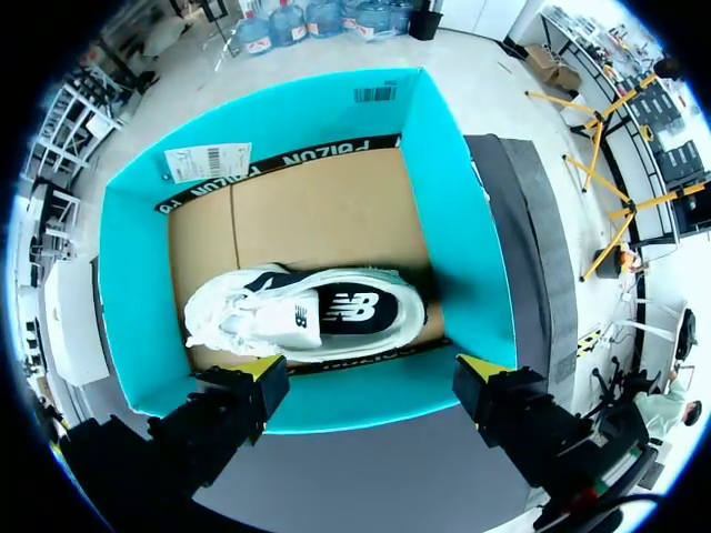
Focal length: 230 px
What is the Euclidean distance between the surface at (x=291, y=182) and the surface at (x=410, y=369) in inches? 10.8 in
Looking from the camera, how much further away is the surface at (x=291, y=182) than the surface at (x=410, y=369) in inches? 2.8 in
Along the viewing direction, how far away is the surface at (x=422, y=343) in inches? 11.1 in
